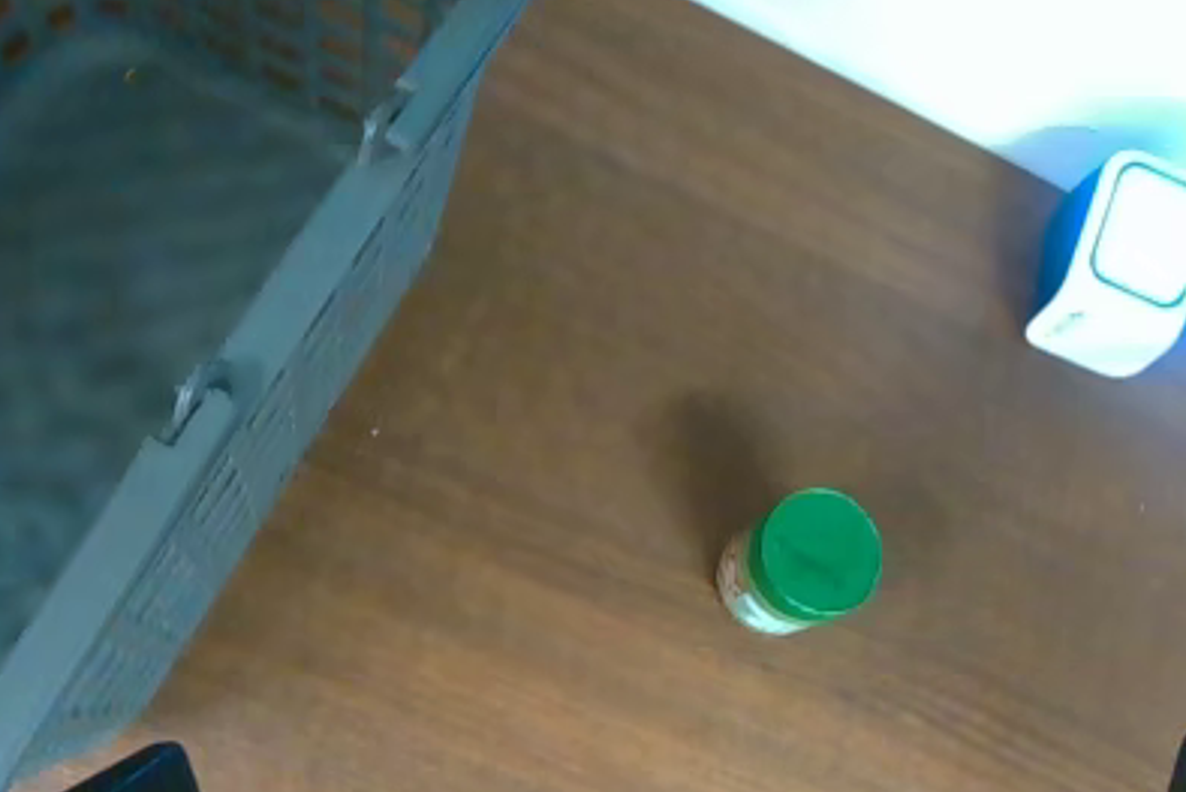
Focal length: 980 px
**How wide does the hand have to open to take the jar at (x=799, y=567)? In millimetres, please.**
62 millimetres

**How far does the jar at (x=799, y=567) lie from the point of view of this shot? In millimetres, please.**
491 millimetres

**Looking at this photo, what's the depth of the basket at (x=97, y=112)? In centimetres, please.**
54.6 centimetres

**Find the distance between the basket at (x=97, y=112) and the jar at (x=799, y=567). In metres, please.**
0.465 metres

